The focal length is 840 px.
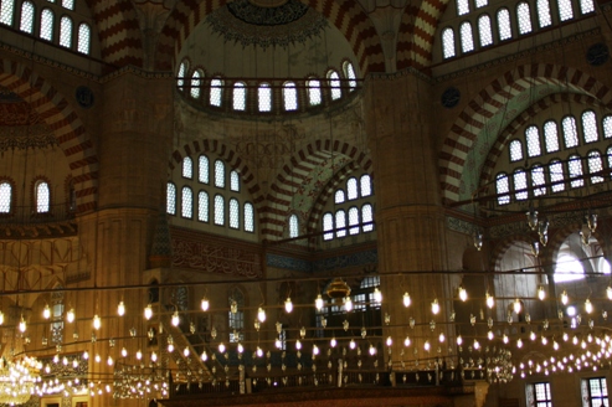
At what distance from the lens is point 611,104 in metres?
18.7

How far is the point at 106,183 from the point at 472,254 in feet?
32.9

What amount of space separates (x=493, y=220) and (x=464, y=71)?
5124mm

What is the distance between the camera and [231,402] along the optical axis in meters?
12.6

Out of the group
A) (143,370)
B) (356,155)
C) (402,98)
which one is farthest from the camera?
(356,155)

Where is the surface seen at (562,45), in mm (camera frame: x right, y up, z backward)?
(6139, 3780, -19713)

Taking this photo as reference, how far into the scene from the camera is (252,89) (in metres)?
27.2

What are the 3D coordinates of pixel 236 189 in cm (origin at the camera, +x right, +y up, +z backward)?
(-221, 46, -2688)

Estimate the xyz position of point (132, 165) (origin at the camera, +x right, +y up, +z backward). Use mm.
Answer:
(-4042, 890, -19739)

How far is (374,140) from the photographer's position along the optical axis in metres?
21.0

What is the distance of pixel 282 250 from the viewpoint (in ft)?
88.8

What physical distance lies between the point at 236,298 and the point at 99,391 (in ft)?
25.9

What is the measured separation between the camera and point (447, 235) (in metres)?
21.1

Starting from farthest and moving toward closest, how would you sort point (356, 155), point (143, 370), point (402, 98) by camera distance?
1. point (356, 155)
2. point (402, 98)
3. point (143, 370)

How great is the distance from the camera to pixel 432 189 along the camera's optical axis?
2044 cm

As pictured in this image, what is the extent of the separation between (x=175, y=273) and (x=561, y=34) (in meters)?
12.1

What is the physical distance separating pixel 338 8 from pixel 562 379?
1268 centimetres

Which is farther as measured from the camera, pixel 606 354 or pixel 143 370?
pixel 606 354

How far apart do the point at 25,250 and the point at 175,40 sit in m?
6.96

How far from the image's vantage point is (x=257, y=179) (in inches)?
1065

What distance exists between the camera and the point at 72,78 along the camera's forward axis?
66.2 feet
